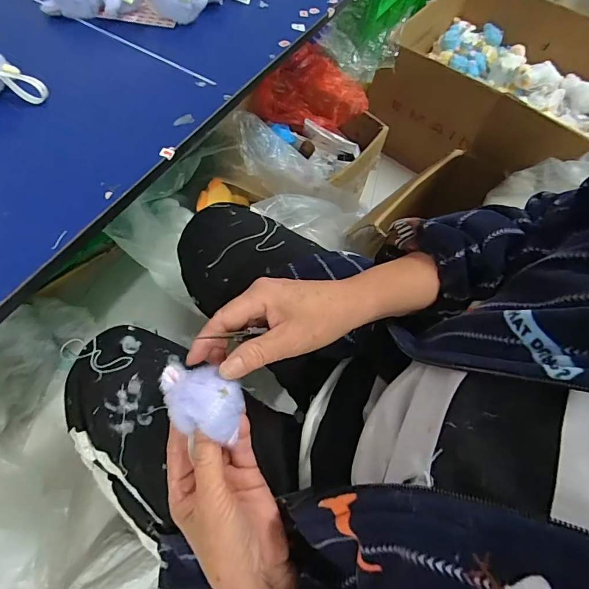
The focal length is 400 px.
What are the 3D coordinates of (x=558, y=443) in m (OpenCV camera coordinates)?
(0.114, 0.063, 0.200)

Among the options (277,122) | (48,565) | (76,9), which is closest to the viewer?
(76,9)

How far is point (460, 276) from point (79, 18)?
48.4cm

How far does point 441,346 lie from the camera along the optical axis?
0.925ft

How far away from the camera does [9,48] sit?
42.7 cm

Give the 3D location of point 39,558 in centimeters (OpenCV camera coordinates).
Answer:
(-35.3, 35.7, 56.3)

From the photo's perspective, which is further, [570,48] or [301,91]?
[570,48]

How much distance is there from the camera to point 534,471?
202 millimetres

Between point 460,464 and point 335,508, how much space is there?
0.076 metres

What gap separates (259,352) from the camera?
290 mm

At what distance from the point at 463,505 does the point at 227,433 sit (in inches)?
6.03

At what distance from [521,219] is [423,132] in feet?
2.520

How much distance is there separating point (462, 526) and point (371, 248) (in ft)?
1.637

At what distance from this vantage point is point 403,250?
1.217ft

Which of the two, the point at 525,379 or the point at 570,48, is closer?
the point at 525,379

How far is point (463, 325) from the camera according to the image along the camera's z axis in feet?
0.911

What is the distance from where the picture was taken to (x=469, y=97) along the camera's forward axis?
3.002 feet

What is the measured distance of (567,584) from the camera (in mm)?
172

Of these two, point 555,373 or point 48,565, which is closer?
point 555,373

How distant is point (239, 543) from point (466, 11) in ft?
4.558

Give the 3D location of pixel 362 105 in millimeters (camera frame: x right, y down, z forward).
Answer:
(142, -412, 835)

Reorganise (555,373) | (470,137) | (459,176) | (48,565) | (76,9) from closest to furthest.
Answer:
(555,373) → (76,9) → (48,565) → (459,176) → (470,137)

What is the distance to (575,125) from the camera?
1076 millimetres
